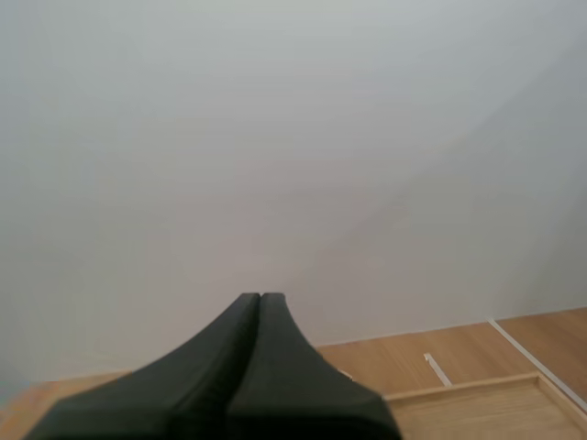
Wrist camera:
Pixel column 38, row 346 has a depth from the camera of 0.55 metres.
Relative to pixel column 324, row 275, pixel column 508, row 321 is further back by 0.09 metres.
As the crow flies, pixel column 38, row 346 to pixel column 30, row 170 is 0.28 metres.
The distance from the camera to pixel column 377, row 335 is 0.65 metres.
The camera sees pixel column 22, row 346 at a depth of 0.55 metres.
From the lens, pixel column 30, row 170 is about 0.46 metres away.
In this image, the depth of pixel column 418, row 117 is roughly 0.52 metres.
